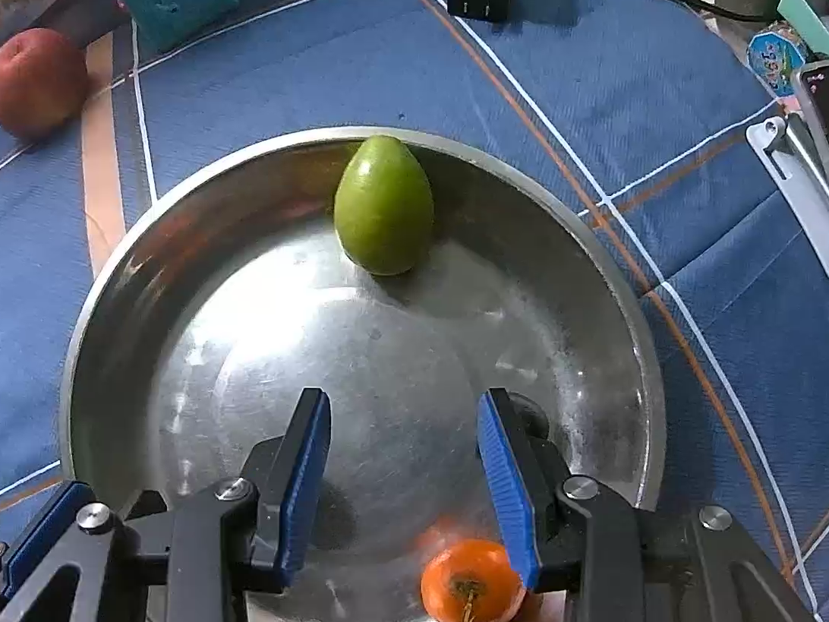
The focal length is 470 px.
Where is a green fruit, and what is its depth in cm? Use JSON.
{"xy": [383, 207], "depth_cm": 15.9}
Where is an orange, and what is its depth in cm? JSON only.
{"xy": [471, 588], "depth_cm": 12.6}
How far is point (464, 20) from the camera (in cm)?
25.2
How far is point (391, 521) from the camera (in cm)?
16.3
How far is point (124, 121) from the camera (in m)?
0.239
